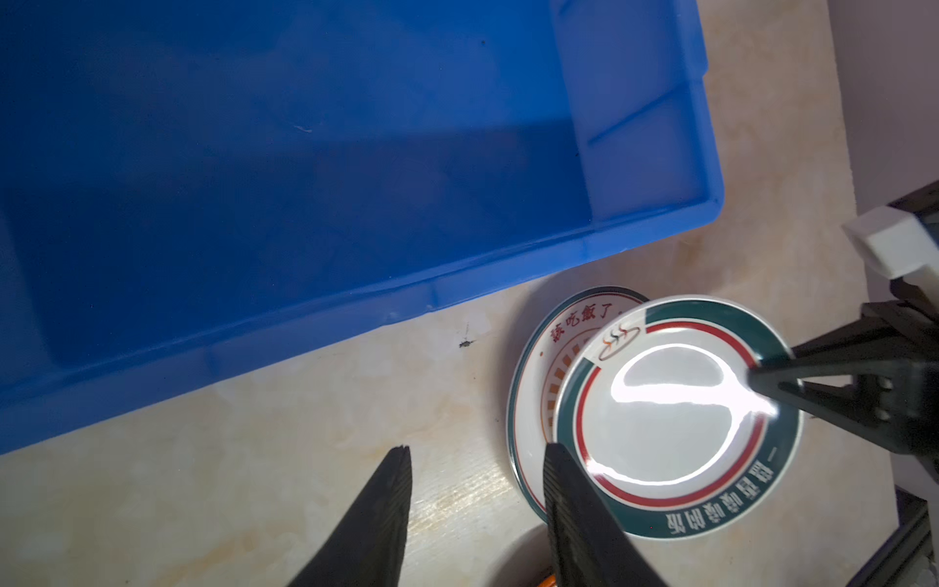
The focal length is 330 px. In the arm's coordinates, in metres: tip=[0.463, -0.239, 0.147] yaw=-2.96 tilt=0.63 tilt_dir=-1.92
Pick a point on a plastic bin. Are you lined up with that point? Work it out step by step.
Plastic bin: pixel (281, 174)
Going straight down, the gripper lands at: (399, 378)
Error right in the picture ≈ -0.072 m
Error up in the picture ≈ 0.117 m
Picture right, in the arm's axes = (cos(yaw), sin(yaw)) = (cos(-2.96), sin(-2.96)) = (-0.984, -0.181)
Picture up, in the arm's axes = (-sin(yaw), cos(yaw)) = (0.181, -0.984)
Move = error right · picture right + error up · picture up = -0.072 · (-0.984, -0.181) + 0.117 · (0.181, -0.984) = (0.092, -0.102) m
New position = tip + move = (0.463, -0.239) + (0.092, -0.102) = (0.555, -0.341) m
Distance to move = √(0.092² + (-0.102)²) = 0.137 m
Lined up (within 0.02 m)? 0.137 ≥ 0.02, so no
